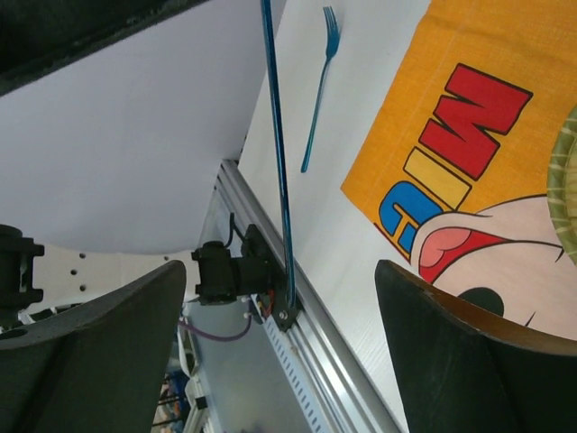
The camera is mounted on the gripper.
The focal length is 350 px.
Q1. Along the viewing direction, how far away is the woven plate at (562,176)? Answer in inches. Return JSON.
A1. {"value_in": 9.0}

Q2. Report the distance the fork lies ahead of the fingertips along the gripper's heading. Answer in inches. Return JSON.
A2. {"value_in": 15.3}

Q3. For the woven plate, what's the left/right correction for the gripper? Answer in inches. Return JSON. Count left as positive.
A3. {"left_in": -7.2}

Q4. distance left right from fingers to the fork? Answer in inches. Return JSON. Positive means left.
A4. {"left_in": -2.5}

